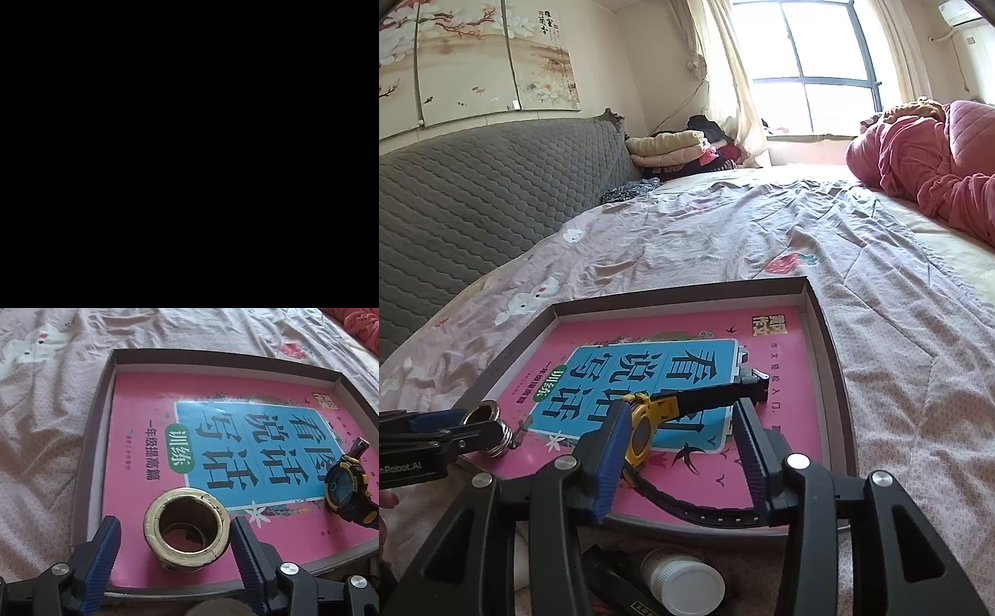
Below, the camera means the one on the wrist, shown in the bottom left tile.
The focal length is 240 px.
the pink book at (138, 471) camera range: 17.3 centimetres
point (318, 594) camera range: 6.3 centimetres
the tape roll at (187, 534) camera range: 14.7 centimetres
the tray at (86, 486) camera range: 13.7 centimetres
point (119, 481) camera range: 16.4 centimetres
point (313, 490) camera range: 18.3 centimetres
